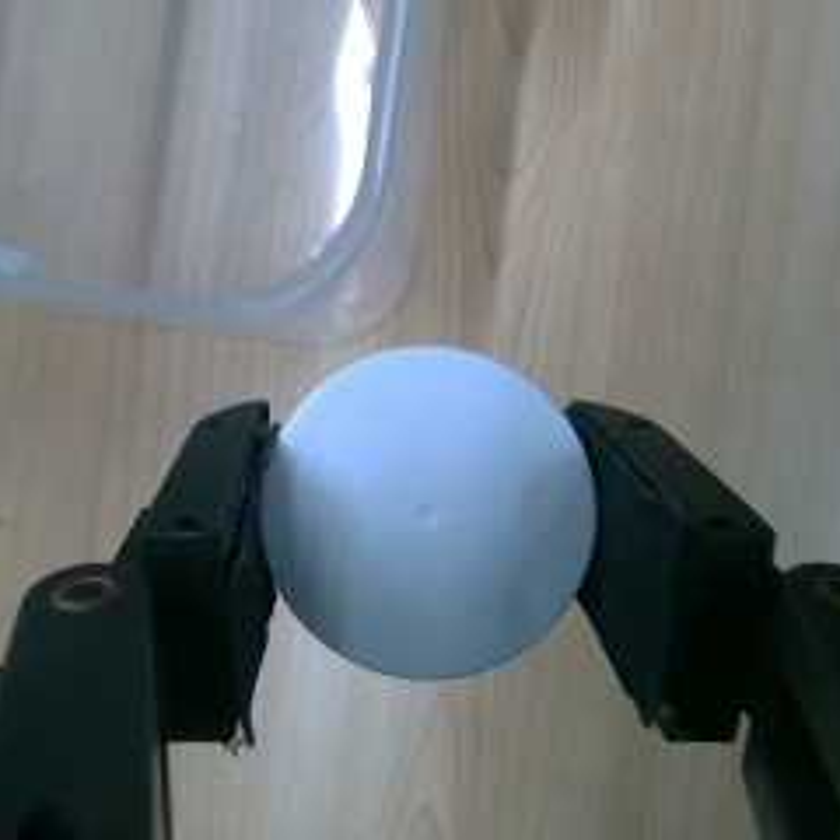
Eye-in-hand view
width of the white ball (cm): 3.9
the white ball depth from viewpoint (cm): 8.8
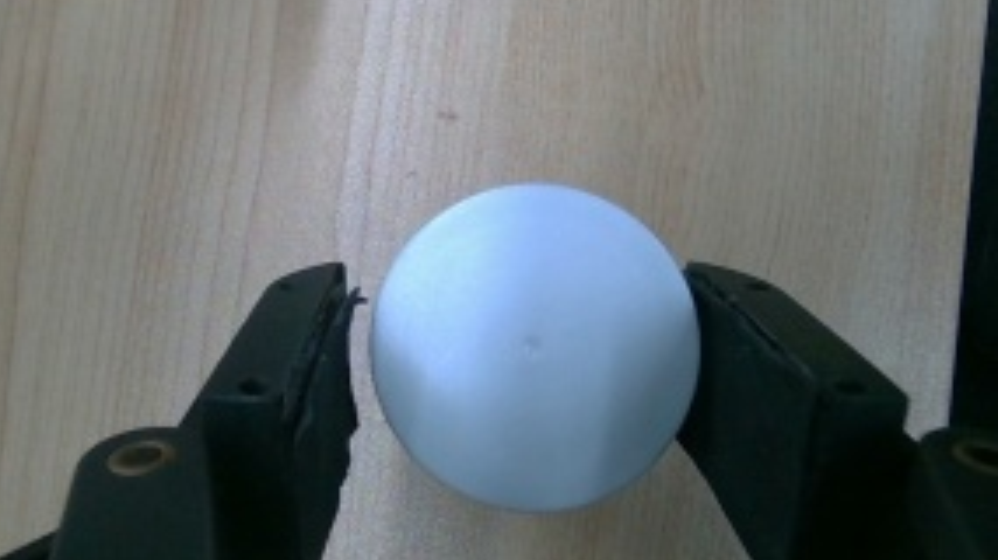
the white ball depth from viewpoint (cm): 8.8
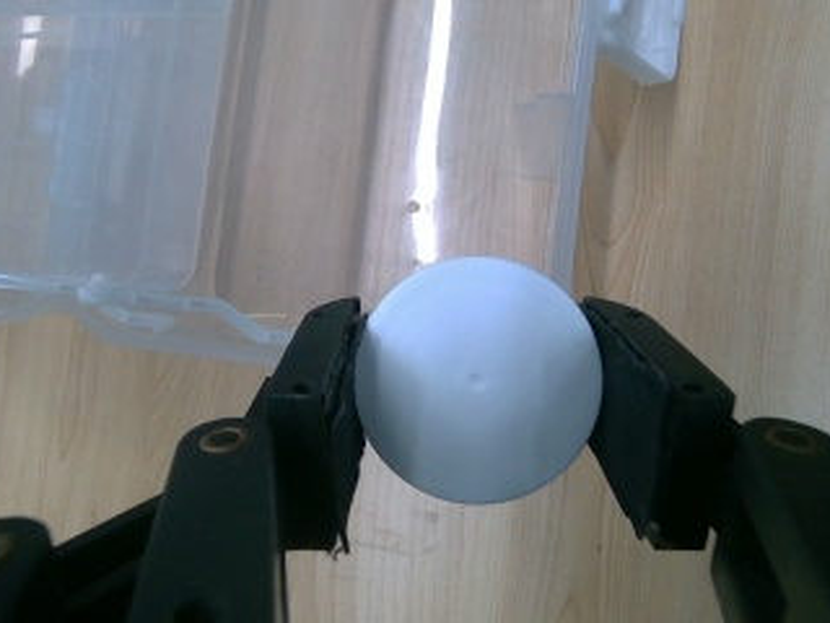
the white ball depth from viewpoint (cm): 8.8
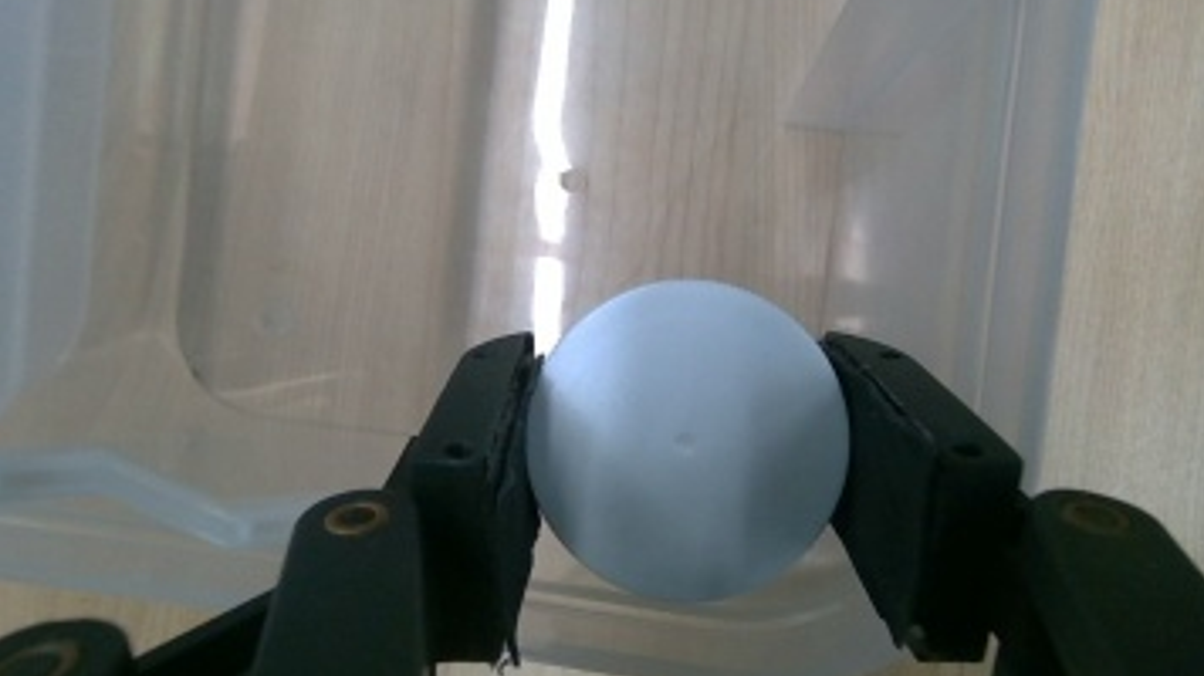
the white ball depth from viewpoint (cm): 8.8
